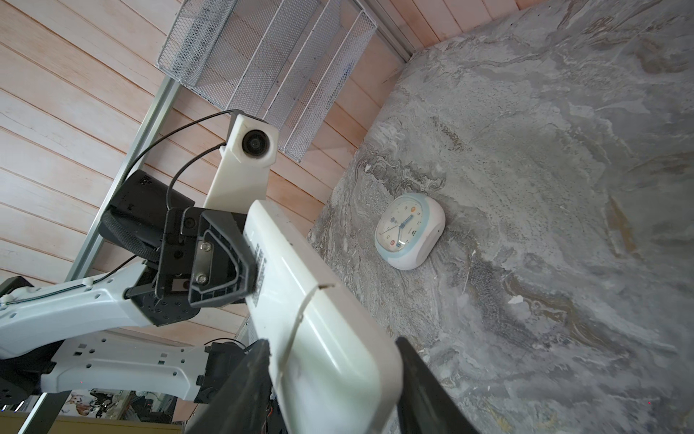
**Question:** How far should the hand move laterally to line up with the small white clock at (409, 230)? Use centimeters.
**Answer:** Approximately 11.0 cm right.

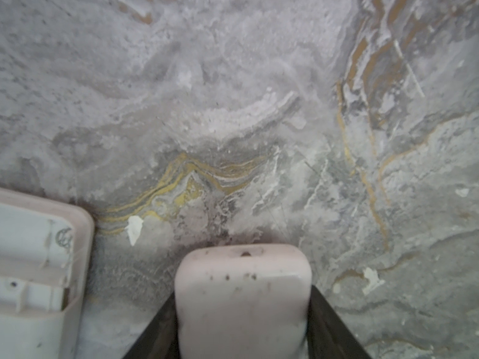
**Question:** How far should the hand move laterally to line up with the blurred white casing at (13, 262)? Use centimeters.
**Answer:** Approximately 8.7 cm left.

